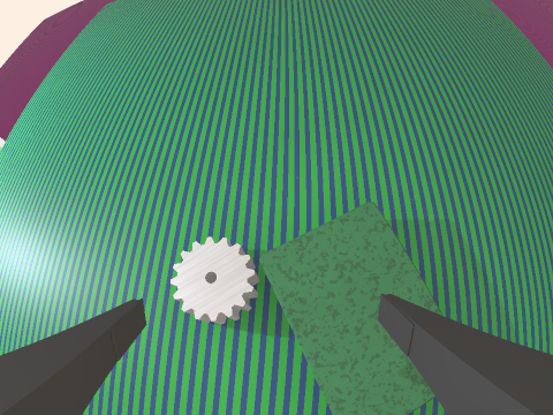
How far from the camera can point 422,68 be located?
0.257m

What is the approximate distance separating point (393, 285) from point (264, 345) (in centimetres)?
8.1

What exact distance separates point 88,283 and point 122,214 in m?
0.061

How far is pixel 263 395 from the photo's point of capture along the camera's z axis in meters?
0.146

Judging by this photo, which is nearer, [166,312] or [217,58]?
[166,312]

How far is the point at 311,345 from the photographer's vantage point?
0.134 m

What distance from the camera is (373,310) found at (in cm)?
13.9

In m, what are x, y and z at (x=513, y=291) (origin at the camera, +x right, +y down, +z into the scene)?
(0.167, 0.057, 0.155)

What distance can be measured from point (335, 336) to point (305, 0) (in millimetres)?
408

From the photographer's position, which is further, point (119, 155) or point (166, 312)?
point (119, 155)

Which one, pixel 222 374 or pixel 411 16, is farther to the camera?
pixel 411 16

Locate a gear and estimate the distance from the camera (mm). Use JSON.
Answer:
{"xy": [224, 288], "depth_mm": 158}

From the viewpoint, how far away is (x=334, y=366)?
12.9 cm

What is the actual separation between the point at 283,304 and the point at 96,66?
15.88 inches

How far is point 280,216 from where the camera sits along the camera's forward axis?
0.197m

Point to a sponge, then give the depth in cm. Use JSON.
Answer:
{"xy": [343, 311], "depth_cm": 14.1}

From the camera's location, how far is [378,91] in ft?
0.800

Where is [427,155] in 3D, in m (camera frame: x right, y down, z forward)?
(0.120, -0.041, 0.209)

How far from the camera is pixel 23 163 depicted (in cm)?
25.9
